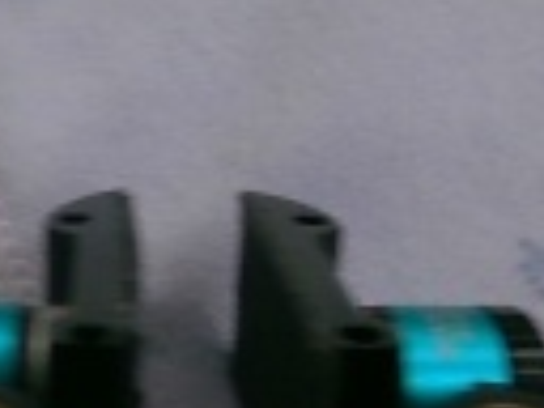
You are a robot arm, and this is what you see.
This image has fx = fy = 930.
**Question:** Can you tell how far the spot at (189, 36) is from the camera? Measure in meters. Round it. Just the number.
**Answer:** 0.14

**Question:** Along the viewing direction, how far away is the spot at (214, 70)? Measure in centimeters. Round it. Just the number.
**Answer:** 14

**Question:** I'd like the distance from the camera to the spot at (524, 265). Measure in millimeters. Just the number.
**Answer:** 131

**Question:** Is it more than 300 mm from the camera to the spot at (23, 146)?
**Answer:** Nope.

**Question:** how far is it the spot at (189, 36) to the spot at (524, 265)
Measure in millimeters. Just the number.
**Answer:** 58

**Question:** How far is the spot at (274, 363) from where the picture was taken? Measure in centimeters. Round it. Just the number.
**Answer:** 9

